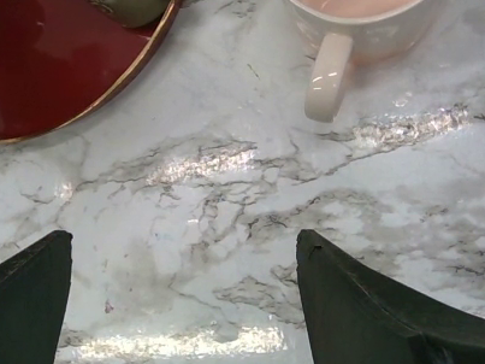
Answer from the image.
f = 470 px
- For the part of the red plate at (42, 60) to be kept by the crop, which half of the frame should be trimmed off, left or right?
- Right
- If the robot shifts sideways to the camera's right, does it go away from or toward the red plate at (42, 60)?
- Away from
